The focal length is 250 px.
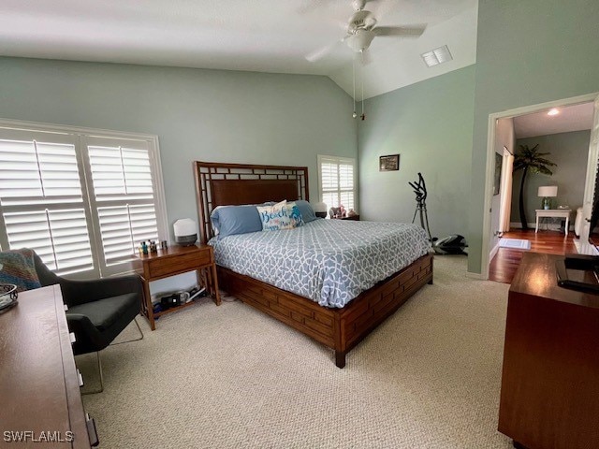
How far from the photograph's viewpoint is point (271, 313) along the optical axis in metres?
2.49

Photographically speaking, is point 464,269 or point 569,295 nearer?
point 569,295

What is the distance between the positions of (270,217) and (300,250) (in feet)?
4.03

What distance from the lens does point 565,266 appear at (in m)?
1.40

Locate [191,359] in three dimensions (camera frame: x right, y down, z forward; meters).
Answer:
(-0.90, 1.12, 2.06)

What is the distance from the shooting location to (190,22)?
2223mm

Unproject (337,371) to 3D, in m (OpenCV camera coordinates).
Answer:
(0.28, 1.11, 1.86)

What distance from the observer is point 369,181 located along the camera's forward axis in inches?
226

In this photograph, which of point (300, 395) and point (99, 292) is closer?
point (300, 395)

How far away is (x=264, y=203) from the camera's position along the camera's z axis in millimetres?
3791

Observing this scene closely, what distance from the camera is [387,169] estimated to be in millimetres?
5418

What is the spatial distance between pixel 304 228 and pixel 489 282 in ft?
8.54

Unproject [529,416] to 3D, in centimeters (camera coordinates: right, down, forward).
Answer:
(108, 90, 117)

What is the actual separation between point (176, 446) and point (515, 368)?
1776mm

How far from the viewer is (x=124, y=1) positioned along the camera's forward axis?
1.80 meters

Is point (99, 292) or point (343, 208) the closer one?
point (99, 292)

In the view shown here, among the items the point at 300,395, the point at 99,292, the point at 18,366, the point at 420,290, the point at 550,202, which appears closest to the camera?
the point at 18,366

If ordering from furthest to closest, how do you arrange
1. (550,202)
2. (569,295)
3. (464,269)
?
(550,202) > (464,269) > (569,295)

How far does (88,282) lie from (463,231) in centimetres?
553

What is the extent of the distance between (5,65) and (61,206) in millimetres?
1237

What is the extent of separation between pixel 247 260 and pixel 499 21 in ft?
13.3

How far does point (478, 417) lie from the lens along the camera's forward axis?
144cm

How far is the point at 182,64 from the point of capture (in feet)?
9.93
